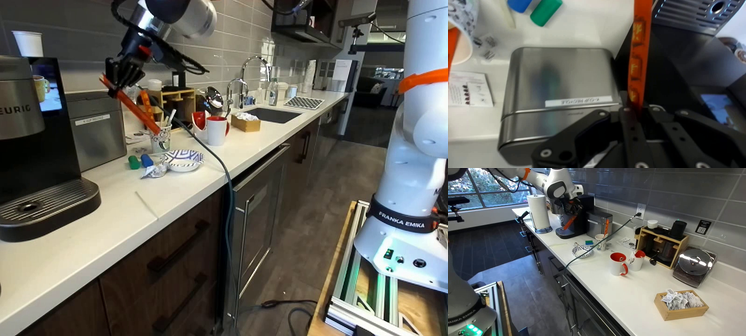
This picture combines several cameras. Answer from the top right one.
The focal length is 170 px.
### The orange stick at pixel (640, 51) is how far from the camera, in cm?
I'd say 13.0 cm.

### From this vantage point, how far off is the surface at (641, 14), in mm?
Depth: 123 mm.

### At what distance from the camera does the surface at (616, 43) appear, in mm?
About 413 mm from the camera.

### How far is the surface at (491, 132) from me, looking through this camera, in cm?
It's 43.6 cm away.

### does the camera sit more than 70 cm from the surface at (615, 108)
Nope.

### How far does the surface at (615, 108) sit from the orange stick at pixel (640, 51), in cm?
Just about 18.6 cm.

